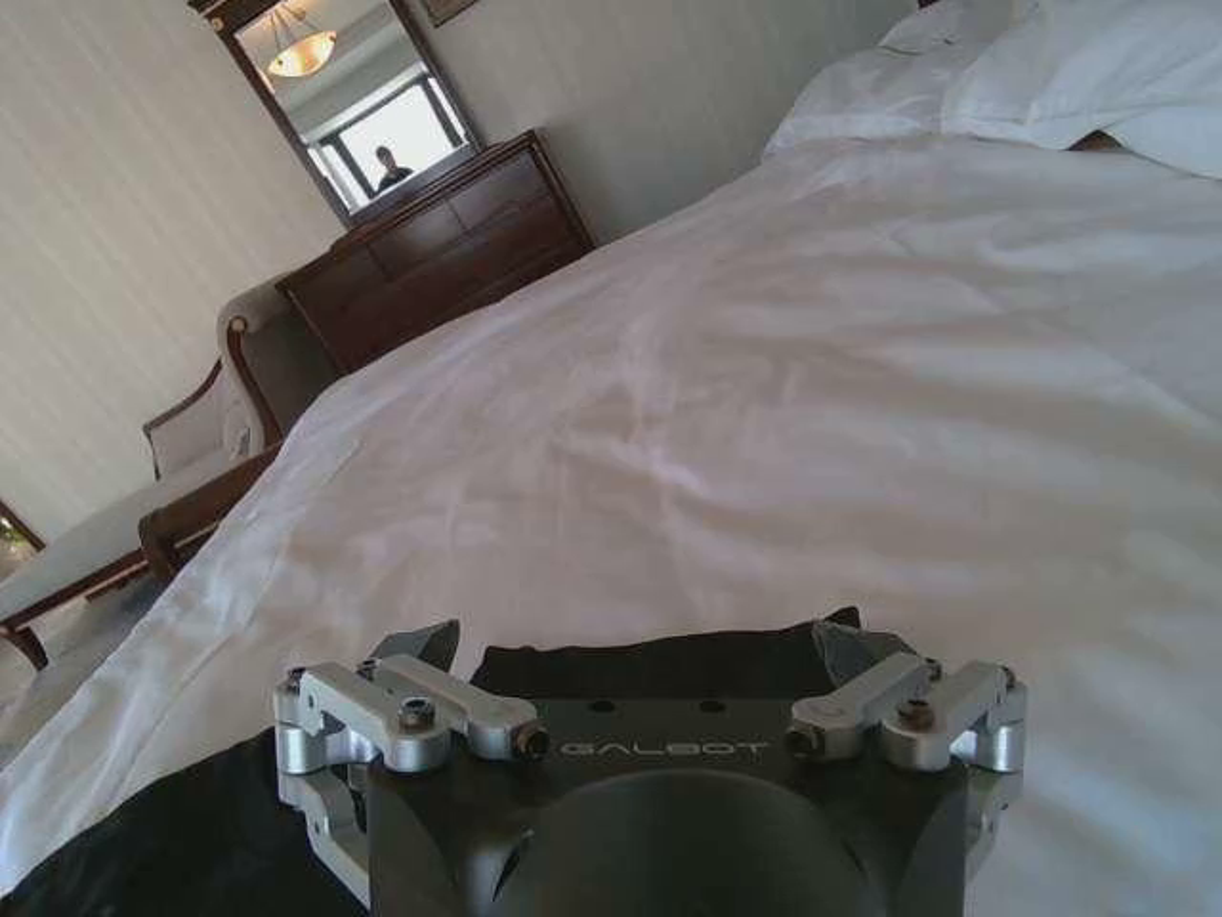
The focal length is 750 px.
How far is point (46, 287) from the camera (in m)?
3.346
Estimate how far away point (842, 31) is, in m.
2.996
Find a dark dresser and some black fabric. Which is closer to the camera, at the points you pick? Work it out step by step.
Dark dresser: at (493, 228), depth ≈ 283.3 cm
Black fabric: at (205, 841), depth ≈ 39.5 cm
Depths: 39.5 < 283.3
Closer: black fabric
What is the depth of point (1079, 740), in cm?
22.3
